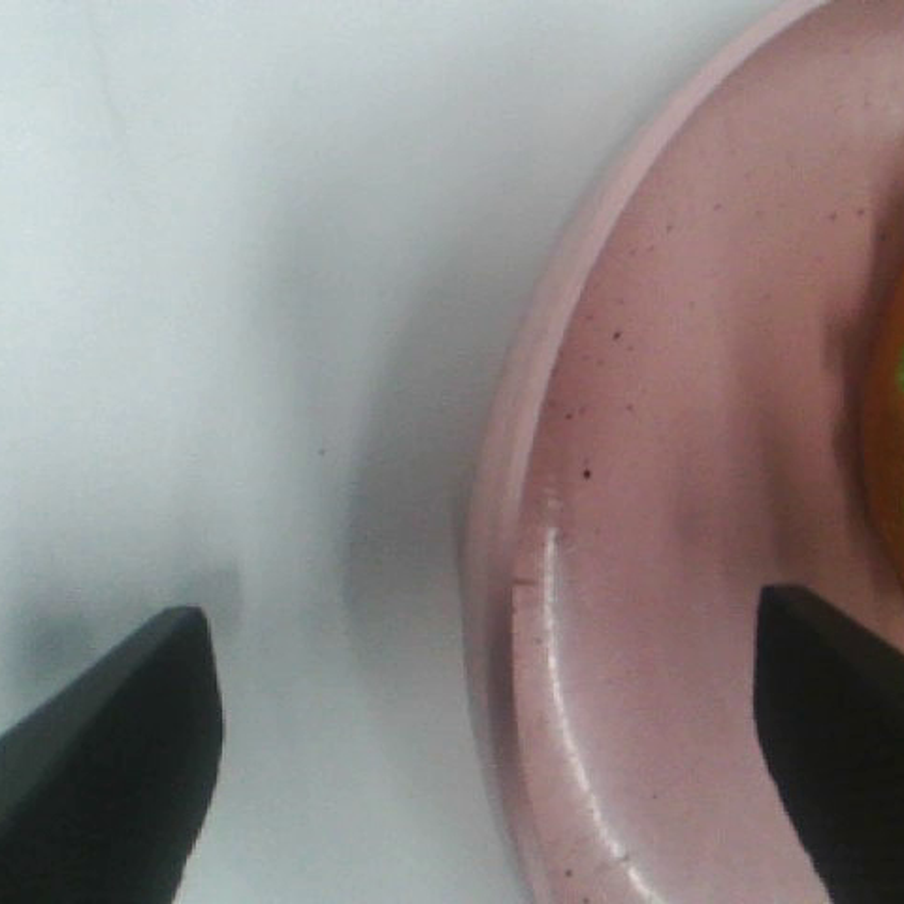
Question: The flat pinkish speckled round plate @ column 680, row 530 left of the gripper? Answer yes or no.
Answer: No

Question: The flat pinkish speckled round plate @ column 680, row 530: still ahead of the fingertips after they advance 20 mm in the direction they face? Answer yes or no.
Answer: Yes

